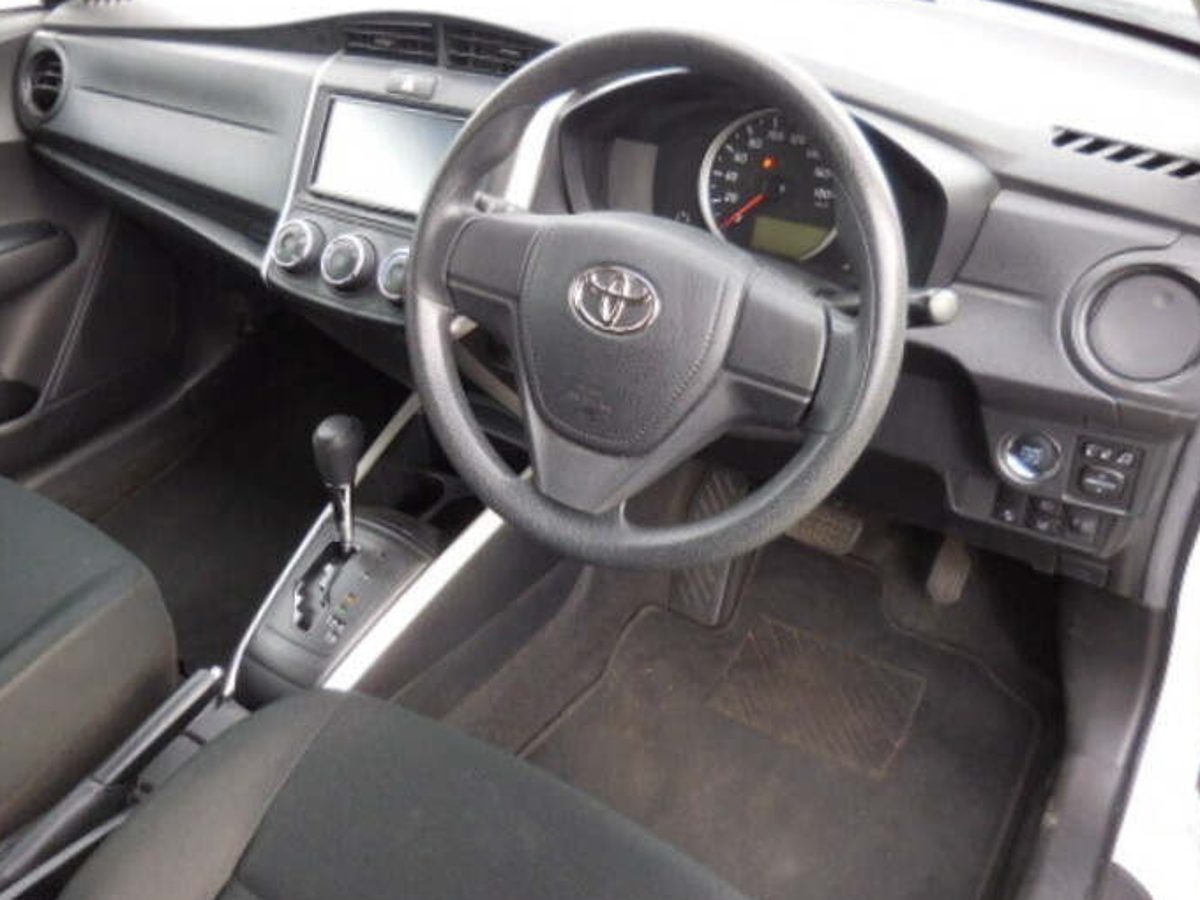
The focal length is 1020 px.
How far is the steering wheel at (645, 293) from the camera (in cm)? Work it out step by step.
Opposite edges: (656, 28), (656, 570)
Real size ≈ 38.9 cm
Apparent size = 570 - 28 = 542 px
Depth = focal length * real size / apparent size = 1020 * 38.9 / 542 = 73.2 cm
